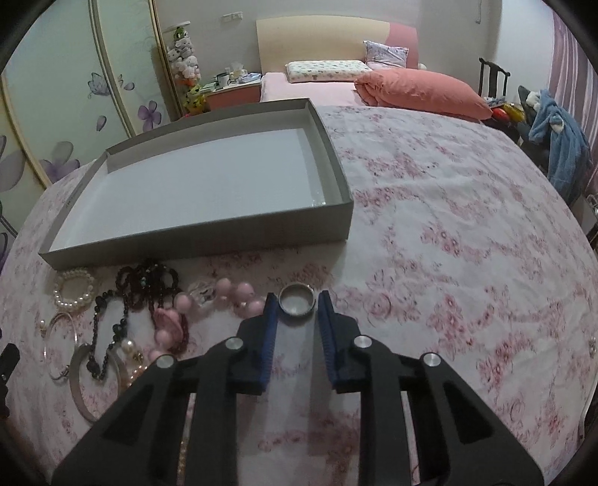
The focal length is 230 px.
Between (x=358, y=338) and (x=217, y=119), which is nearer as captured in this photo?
(x=358, y=338)

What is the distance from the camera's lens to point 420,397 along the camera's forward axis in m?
0.06

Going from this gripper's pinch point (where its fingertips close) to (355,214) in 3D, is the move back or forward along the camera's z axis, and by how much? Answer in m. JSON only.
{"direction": "forward", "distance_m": 0.042}

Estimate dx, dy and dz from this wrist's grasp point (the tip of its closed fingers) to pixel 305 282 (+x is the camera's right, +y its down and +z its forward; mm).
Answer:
(3, -13, 10)

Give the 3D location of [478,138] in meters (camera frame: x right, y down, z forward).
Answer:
(0.304, -0.178, 0.267)

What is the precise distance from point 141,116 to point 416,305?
6.308ft

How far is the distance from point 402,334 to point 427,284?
0.04 m

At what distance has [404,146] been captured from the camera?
23.3 cm

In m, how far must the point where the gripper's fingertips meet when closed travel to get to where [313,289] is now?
0.01

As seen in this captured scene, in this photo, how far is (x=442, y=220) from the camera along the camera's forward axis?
16.3 cm

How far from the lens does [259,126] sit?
0.27 meters

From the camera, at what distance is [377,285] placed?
13.4 cm

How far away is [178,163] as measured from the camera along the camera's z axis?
240 millimetres

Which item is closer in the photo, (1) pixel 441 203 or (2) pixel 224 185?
(1) pixel 441 203

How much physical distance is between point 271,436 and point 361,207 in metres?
0.17

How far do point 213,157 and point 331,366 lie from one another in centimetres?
24.1

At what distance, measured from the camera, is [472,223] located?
0.16 m

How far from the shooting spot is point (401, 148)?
0.23 m

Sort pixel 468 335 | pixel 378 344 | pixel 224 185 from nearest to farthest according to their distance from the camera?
pixel 378 344
pixel 468 335
pixel 224 185

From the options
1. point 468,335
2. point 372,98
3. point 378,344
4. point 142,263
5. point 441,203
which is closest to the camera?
point 378,344

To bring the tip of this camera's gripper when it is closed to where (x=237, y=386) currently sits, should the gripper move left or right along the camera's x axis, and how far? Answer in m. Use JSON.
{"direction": "left", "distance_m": 0.022}

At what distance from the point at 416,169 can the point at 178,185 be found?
246mm

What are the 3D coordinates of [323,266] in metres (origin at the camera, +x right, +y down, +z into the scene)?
(0.016, 0.014, 0.146)

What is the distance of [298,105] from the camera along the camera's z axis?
258 millimetres

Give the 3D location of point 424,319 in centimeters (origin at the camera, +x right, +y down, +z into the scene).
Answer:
(7.5, 4.5, 11.7)

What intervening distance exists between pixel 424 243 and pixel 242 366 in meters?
0.14

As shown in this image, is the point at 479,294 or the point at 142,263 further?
the point at 142,263
